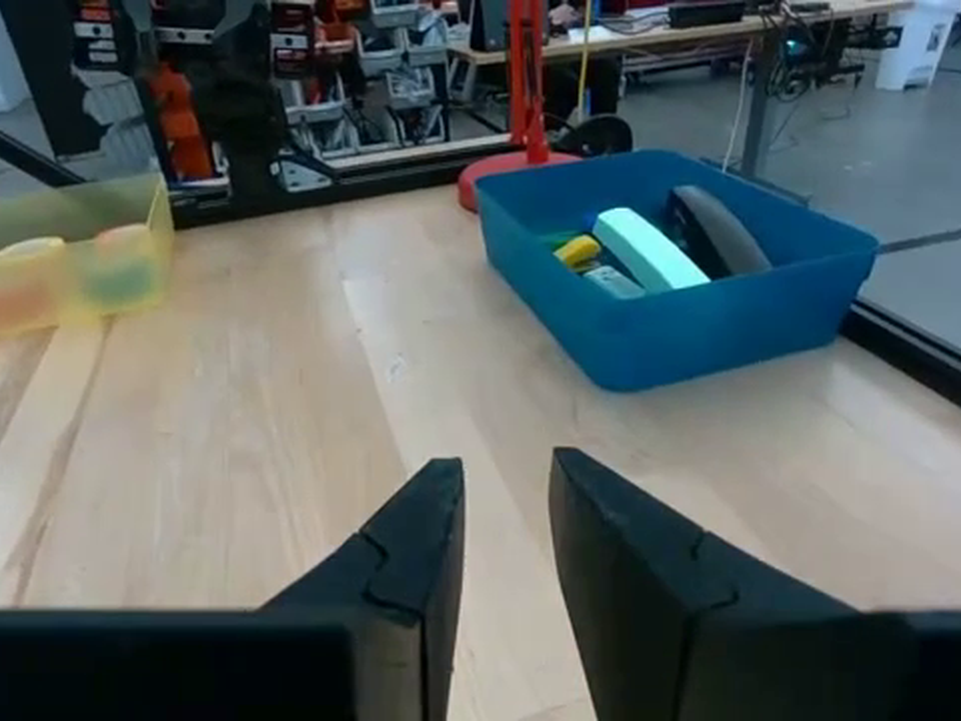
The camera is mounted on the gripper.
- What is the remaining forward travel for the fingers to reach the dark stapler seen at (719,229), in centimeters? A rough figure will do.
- About 36 centimeters
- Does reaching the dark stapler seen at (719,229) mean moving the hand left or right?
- Right
